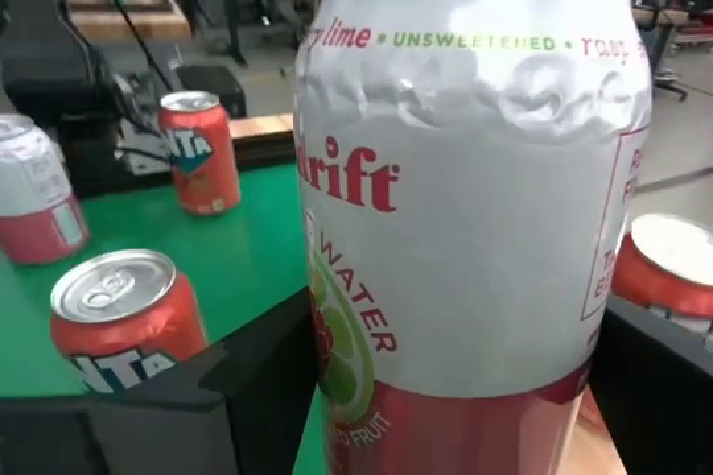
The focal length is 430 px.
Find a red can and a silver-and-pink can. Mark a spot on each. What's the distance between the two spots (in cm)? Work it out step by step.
Red can: pixel (124, 317), depth: about 19.9 cm
Silver-and-pink can: pixel (42, 230), depth: about 37.2 cm
Difference across the image: about 19.5 cm
Depth difference = 37.2 - 19.9 = 17.3 cm
Distance = sqrt(difference across the image^2 + depth difference^2) = sqrt(19.5^2 + 17.3^2) = 26.1 cm
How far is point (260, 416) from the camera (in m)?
0.068
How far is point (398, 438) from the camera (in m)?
0.080
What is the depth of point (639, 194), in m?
2.377
